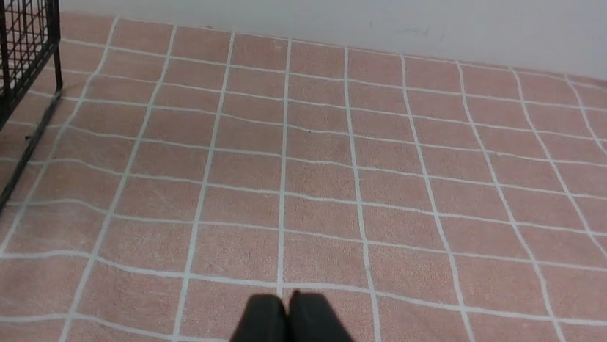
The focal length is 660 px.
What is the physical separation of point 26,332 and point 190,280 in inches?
3.28

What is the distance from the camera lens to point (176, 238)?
0.37 m

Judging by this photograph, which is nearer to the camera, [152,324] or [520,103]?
[152,324]

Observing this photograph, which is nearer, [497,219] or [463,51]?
[497,219]

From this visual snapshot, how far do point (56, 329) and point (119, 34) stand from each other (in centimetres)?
33.3

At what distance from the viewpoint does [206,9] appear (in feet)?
1.91

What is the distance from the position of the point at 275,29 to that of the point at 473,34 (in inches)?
6.96

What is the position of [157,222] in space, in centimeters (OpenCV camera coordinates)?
(-8.4, 3.0, 38.0)

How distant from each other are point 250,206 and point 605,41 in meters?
0.39

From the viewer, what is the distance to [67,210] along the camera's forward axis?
0.38 metres

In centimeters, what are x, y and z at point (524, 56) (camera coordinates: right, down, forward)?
(20.0, -10.4, 61.9)

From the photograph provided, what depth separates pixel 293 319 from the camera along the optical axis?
0.340 feet

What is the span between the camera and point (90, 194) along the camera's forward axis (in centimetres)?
39.4

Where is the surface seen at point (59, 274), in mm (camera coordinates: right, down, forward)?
(-126, 54, 337)

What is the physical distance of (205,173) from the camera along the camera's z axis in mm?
425

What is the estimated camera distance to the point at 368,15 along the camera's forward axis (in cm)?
59.1

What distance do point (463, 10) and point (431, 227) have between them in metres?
0.26

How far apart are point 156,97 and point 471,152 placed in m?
0.23

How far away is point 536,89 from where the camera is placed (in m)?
0.58

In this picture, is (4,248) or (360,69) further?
(360,69)

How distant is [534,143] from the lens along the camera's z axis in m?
0.51
